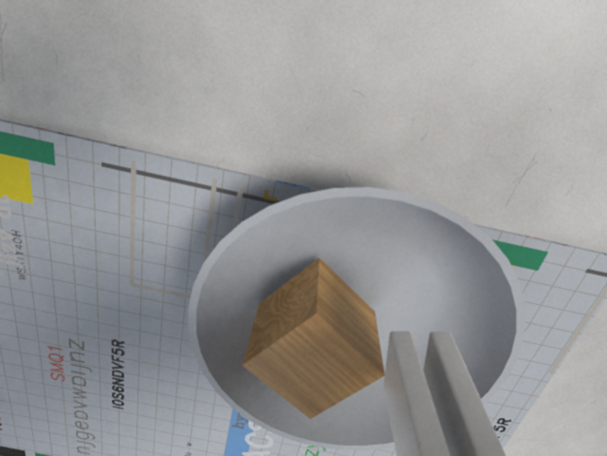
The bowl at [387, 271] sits 16.5 cm from the camera.
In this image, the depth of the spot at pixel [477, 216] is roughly 15.8 cm.
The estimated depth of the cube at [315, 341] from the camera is 13.4 cm.
